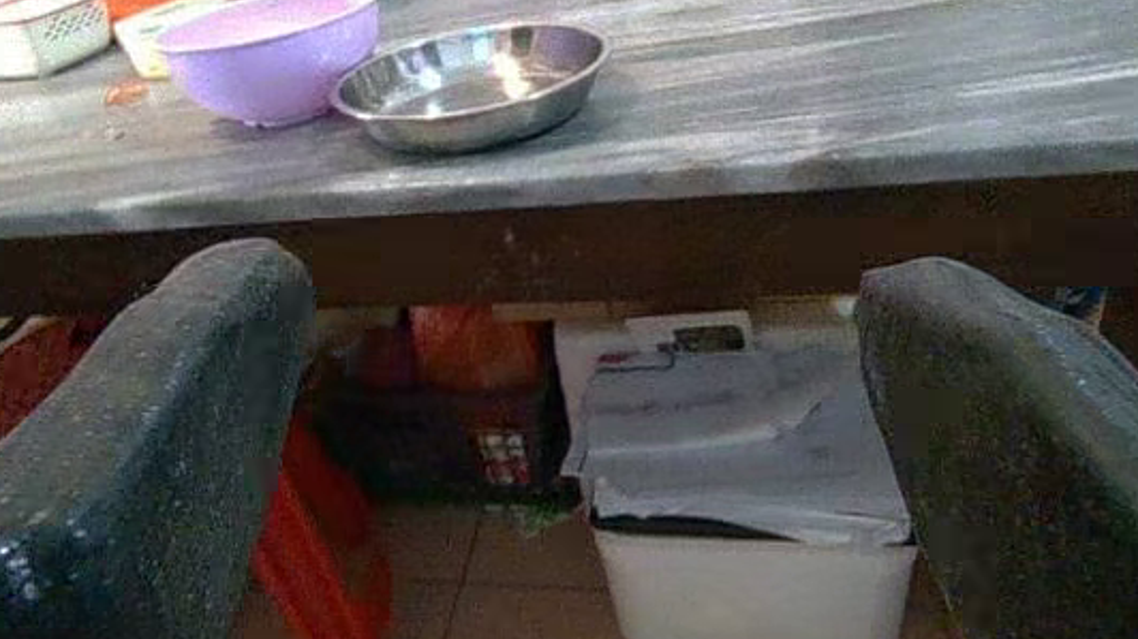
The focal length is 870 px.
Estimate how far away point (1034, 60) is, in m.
0.416
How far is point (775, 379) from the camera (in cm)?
89.2
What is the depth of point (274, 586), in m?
0.788
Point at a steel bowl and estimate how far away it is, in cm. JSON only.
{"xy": [471, 84], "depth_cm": 50.2}
